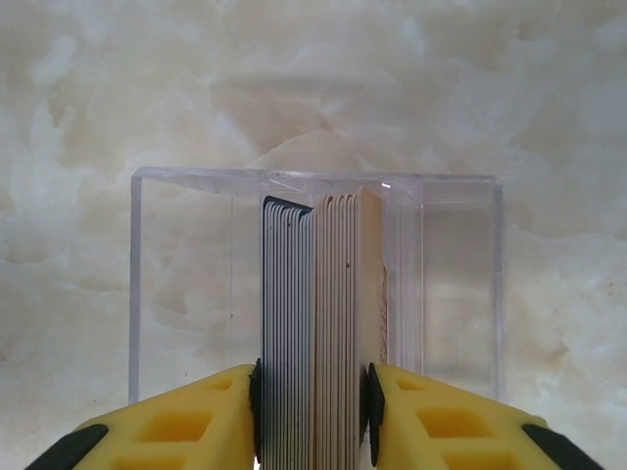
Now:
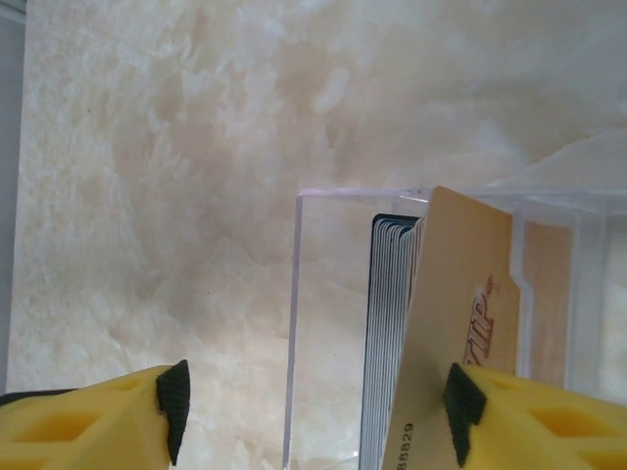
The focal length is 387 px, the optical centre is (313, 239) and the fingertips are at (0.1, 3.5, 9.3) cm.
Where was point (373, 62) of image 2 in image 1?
[105, 36]
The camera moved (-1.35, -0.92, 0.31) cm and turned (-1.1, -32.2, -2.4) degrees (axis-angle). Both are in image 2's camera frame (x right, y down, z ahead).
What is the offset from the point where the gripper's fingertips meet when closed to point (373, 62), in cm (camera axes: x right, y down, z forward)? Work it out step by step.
In image 1: (105, 36)
Lens distortion: small, but the shift is too small to rely on once the turn is undone
Depth by eye ≈ 18.8 cm
Right of the camera = (x - centre x) × depth / focal length = (373 - 313) × 18.8 / 387 = 2.9 cm
Down from the camera = (y - centre y) × depth / focal length = (62 - 239) × 18.8 / 387 = -8.6 cm
Offset = (right, down, depth) - fingertips = (2.9, -8.6, 18.8) - (0.1, 3.5, 9.3) = (2.8, -12.1, 9.5) cm
Would closing now pinch that exact spot? no
